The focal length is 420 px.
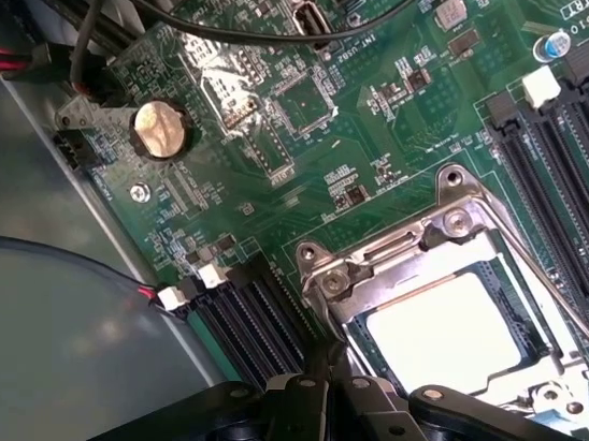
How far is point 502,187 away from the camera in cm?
13.5

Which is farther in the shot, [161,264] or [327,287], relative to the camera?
[161,264]

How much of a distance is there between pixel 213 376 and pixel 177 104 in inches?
4.39

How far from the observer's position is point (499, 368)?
14.4 cm

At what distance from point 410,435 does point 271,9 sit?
5.04 inches

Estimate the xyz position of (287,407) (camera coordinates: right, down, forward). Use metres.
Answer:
(-0.002, 0.043, 0.095)

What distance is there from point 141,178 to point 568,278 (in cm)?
15.6

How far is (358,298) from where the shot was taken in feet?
0.49

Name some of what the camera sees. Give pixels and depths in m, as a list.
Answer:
- coin battery (158, 128): 0.153 m
- cpu (444, 333): 0.145 m

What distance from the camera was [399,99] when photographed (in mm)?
136

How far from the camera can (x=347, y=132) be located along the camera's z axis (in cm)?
14.3

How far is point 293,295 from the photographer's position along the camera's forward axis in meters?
0.16

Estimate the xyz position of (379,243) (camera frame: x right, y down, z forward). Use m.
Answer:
(0.029, 0.008, 0.145)

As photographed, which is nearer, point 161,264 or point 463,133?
point 463,133

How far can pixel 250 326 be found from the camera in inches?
6.63

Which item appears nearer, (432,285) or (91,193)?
(432,285)

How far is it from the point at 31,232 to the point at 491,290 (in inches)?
6.08

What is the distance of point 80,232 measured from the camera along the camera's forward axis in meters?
0.16
